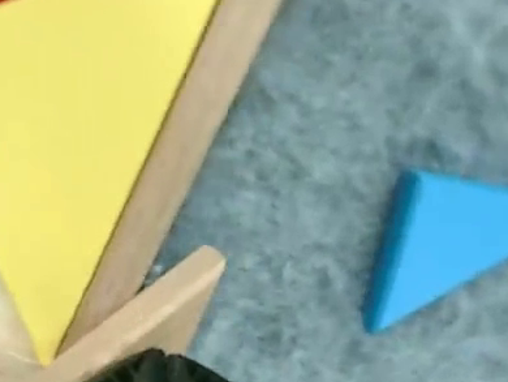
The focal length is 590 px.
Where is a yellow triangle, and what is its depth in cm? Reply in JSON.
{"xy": [57, 125], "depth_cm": 10.8}
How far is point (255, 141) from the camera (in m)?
0.12
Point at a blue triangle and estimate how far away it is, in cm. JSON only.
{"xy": [447, 243], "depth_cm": 11.4}
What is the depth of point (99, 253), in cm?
11.6
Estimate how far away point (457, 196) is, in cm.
11.1
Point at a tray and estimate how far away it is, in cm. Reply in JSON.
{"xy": [206, 88], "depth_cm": 10.6}
